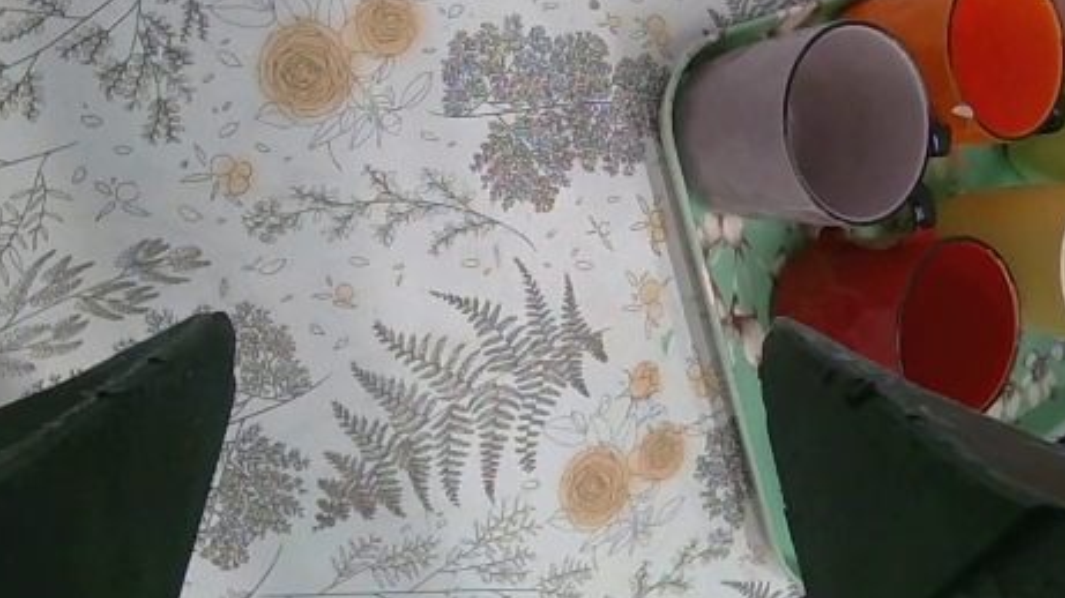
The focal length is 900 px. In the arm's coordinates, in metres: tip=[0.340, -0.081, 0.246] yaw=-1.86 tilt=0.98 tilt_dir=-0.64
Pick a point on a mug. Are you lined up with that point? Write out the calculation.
Mug: pixel (784, 130)
Spot straight below the gripper: (230, 282)
Offset right in the picture ≈ 0.201 m
Offset up in the picture ≈ 0.064 m
Picture right, in the arm's axes = (cos(yaw), sin(yaw)) = (cos(-1.86), sin(-1.86)) = (-0.285, -0.958)
Picture up, in the arm's axes = (-sin(yaw), cos(yaw)) = (0.958, -0.285)
Move = offset right × picture right + offset up × picture up = 0.201 × (-0.285, -0.958) + 0.064 × (0.958, -0.285) = (0.004, -0.211) m
Goal = tip + move = (0.340, -0.081) + (0.004, -0.211) = (0.344, -0.292) m
Distance to move = √(0.004² + (-0.211)²) = 0.211 m
Lined up (within 0.02 m)? 0.211 ≥ 0.02, so no
